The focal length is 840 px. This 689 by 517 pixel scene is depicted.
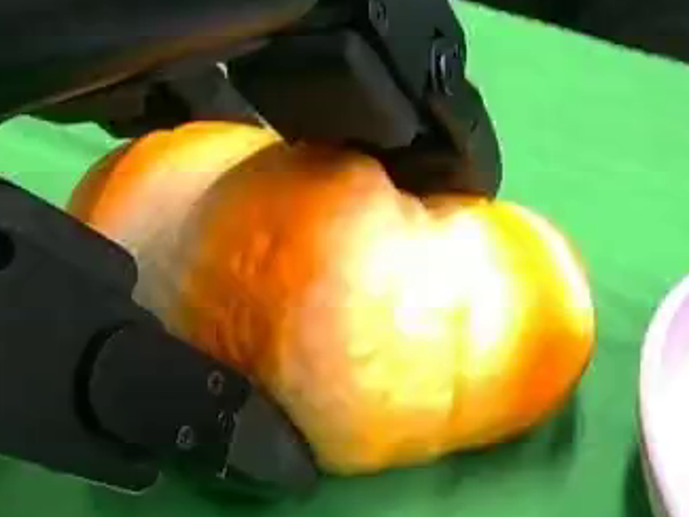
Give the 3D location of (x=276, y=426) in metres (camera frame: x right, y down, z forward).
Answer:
(-0.010, 0.025, 0.122)

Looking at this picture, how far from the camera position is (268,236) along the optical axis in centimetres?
12.5

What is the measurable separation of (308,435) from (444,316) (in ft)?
0.091

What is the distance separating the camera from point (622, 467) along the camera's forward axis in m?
0.162

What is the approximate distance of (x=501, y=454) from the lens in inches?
6.30

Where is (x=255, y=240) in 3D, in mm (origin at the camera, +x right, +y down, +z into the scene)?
(-13, -3, 125)

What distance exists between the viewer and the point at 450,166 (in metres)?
0.138

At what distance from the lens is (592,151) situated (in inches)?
11.72

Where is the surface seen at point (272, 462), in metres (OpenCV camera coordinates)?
(-0.010, 0.030, 0.122)

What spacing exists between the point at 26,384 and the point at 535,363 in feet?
0.276

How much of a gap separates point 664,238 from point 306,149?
6.11 inches

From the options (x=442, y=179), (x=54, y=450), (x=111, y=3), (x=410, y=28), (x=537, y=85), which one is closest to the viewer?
(x=111, y=3)

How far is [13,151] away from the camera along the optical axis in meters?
0.228

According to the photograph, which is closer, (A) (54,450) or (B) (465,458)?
(A) (54,450)

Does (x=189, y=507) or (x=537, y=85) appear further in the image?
(x=537, y=85)

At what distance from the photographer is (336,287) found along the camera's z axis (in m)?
0.121

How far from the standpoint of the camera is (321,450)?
0.133 meters

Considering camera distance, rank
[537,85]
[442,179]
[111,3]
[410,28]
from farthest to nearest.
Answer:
[537,85]
[442,179]
[410,28]
[111,3]

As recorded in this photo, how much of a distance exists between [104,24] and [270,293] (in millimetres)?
60

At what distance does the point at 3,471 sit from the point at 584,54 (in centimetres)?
34.5

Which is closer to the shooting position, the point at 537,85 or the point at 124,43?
the point at 124,43

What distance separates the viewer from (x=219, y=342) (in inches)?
4.96

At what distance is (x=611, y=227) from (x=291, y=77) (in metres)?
0.159
